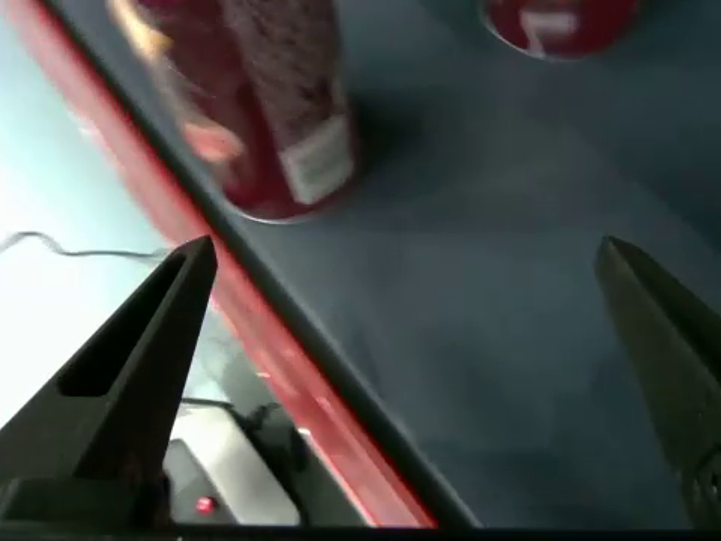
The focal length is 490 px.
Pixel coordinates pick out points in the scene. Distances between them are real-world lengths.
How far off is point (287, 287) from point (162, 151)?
0.289 feet

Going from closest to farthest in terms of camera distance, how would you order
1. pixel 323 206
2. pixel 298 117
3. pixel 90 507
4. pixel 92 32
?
1. pixel 90 507
2. pixel 298 117
3. pixel 323 206
4. pixel 92 32

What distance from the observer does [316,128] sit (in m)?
0.149

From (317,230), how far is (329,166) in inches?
0.97

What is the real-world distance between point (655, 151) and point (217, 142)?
15.6 centimetres

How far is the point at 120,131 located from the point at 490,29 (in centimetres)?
16.6

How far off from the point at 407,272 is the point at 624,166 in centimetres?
9.0

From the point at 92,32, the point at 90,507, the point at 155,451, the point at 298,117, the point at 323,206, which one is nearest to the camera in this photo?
the point at 90,507

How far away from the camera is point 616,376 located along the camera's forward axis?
152mm

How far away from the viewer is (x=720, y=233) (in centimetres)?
16.8

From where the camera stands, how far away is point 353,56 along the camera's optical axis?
21.3cm

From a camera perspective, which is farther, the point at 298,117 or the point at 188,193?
the point at 188,193

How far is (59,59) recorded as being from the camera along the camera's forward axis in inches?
9.31

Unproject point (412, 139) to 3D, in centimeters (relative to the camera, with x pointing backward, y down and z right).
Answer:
(-19.2, -5.1, 2.0)

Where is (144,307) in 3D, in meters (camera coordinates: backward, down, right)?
(-0.096, 0.007, -0.042)

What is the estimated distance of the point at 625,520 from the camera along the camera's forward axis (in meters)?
0.139

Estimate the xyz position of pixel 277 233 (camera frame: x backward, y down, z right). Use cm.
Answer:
(-17.9, -1.3, -3.0)

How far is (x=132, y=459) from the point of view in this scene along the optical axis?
0.080 metres

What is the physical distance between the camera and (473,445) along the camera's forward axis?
14.7 cm

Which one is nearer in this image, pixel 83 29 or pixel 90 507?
pixel 90 507

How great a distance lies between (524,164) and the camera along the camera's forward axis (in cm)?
18.3

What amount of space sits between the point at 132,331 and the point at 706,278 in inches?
6.82
